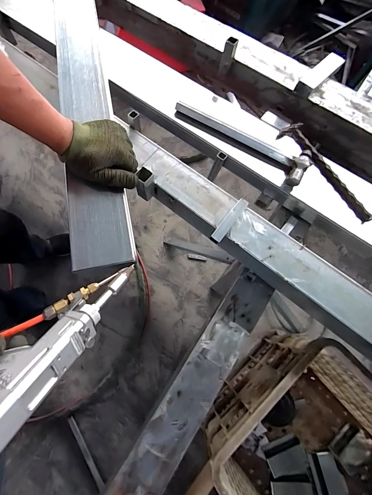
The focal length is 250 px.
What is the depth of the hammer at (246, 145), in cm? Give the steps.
Edge pixels: (179, 102), (301, 179)
Physical size across the line of sight ≈ 35.8 cm
Size in the image = sqrt((301 - 179)^2 + (179 - 102)^2) = 144 px
Depth = focal length * physical size / size in the image = 250 * 35.8 / 144 = 62.2 cm
